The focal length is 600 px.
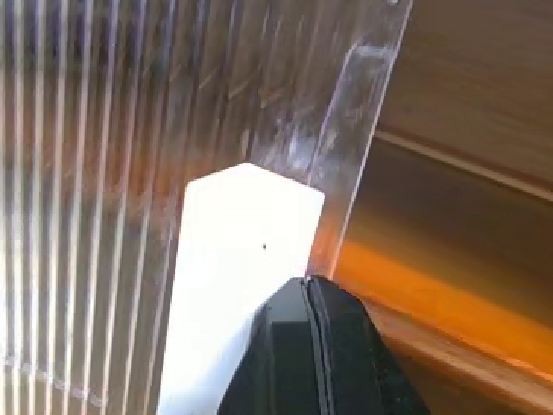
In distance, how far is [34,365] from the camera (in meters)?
0.20

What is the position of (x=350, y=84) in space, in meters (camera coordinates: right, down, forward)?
(0.013, -0.021, 0.106)

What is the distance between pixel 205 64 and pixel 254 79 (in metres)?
0.01

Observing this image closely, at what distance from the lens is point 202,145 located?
0.13 m

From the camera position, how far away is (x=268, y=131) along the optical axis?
11.6cm

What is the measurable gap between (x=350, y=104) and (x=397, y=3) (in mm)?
17

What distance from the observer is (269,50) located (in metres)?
0.11

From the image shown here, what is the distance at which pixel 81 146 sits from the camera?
152 millimetres

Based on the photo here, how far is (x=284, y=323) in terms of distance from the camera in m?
0.09

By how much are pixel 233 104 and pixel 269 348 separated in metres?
0.06

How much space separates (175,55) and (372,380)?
81 millimetres

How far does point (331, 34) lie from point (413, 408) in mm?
64

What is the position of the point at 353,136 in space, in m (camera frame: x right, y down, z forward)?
(0.013, -0.012, 0.108)

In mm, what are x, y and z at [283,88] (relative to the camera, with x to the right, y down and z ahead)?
(1, -22, 113)

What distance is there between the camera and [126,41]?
0.13 m

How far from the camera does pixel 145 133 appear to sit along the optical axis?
0.450 feet

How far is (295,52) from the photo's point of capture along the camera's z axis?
4.34 inches

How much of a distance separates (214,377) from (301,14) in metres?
0.07
